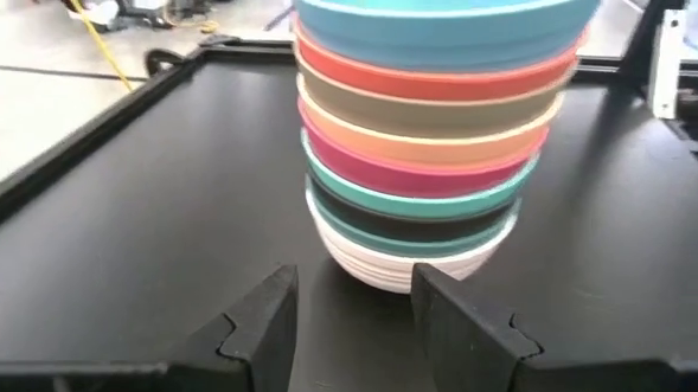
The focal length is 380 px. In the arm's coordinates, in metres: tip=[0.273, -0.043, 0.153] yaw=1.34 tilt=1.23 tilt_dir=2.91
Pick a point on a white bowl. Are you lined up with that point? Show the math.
White bowl: pixel (396, 263)
Going straight down, the gripper lands: below the picture
Error right in the picture ≈ 0.034 m
Error up in the picture ≈ 0.086 m
Picture right, in the arm's axes = (cos(yaw), sin(yaw)) = (cos(1.34), sin(1.34)) = (0.229, 0.973)
Picture up, in the arm's axes = (-sin(yaw), cos(yaw)) = (-0.973, 0.229)
Move = error right × picture right + error up × picture up = 0.034 × (0.229, 0.973) + 0.086 × (-0.973, 0.229) = (-0.076, 0.053) m
New position = tip + move = (0.273, -0.043) + (-0.076, 0.053) = (0.197, 0.010) m
Distance to move = √((-0.076)² + 0.053²) = 0.093 m
Lined up (within 0.02 m)? 0.093 ≥ 0.02, so no
